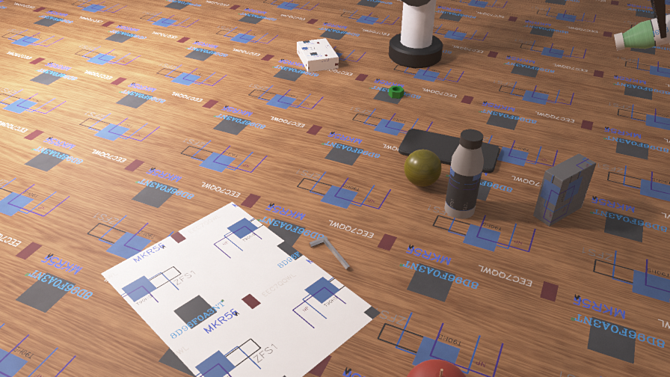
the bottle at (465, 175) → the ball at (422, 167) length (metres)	0.085
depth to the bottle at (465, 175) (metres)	0.811
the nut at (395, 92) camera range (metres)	1.126
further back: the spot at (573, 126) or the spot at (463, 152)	spot at (573, 126)
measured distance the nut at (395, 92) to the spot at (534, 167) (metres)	0.304
